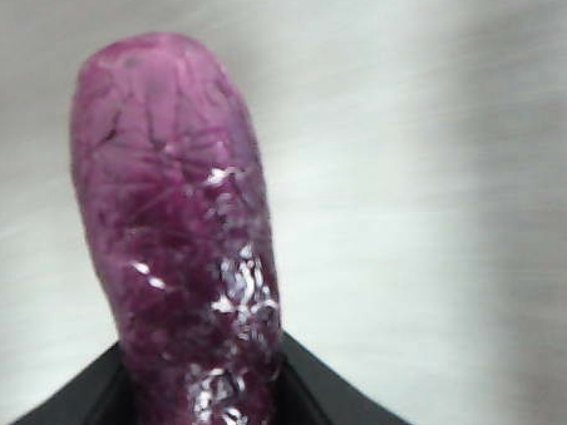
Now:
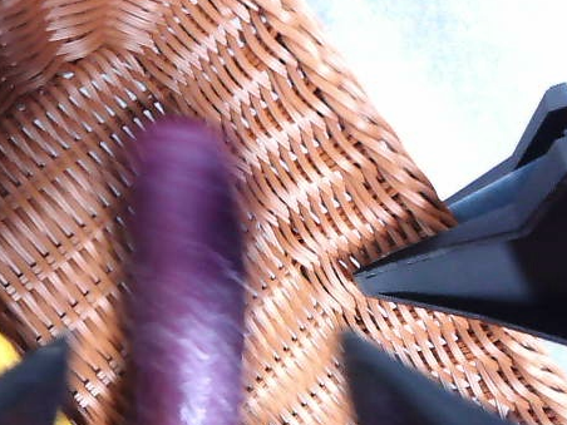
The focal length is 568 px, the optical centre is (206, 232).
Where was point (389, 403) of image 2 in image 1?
on the gripper
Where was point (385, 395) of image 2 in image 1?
on the gripper
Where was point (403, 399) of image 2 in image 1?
on the gripper
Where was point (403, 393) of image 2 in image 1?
on the gripper
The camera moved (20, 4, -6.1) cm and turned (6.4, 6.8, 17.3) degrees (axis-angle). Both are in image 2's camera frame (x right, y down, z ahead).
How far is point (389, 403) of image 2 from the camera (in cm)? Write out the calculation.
In image 1: it moves with the camera, so can't triangulate
Estimated depth ≈ 9.1 cm
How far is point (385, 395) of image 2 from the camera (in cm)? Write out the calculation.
In image 1: it moves with the camera, so can't triangulate
Estimated depth ≈ 9.2 cm
